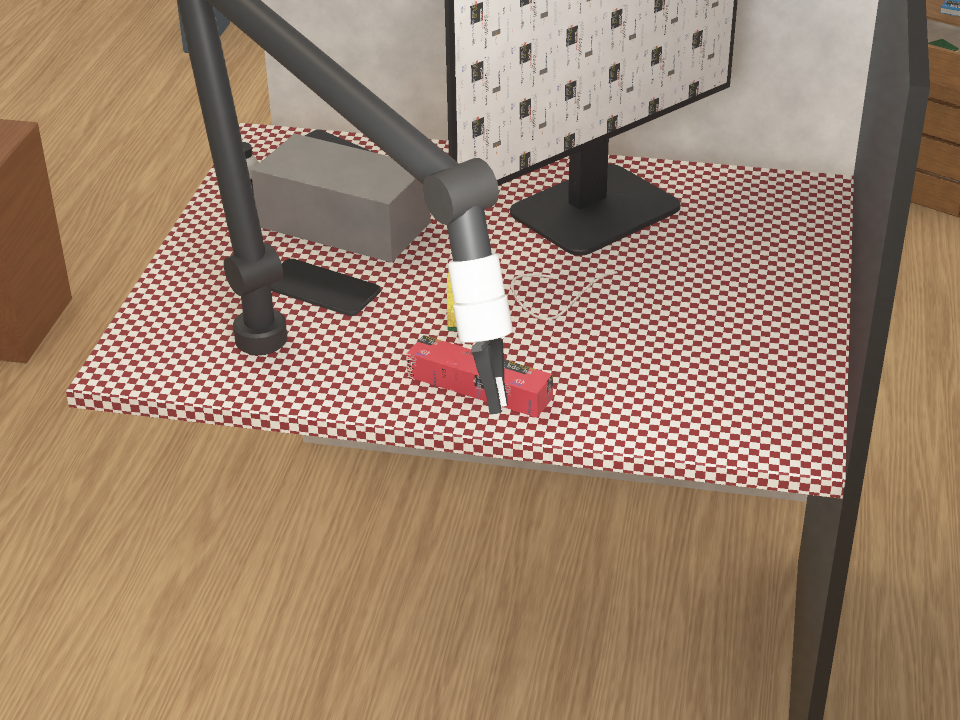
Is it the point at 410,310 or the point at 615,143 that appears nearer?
the point at 410,310

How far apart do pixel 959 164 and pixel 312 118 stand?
69.91 inches

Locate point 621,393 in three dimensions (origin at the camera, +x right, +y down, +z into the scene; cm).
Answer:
(18.2, 4.3, 210.2)

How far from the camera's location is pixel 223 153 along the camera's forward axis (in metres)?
2.039

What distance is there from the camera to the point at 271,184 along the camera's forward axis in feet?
7.788

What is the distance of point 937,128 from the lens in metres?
3.900

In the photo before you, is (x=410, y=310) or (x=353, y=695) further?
(x=353, y=695)

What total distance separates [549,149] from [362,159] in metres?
0.280

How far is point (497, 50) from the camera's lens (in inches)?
85.32

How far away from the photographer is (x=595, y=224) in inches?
94.91

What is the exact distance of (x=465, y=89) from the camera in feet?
7.096

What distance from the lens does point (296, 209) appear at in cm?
237.9

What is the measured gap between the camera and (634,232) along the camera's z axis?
240.6cm

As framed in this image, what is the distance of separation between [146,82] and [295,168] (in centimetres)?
240.4

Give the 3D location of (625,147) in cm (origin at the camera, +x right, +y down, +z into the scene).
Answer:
(24.8, -36.3, 279.0)

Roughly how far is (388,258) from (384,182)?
109 mm

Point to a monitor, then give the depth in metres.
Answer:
(578,99), 2.314 metres

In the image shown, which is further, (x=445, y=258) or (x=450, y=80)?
(x=445, y=258)
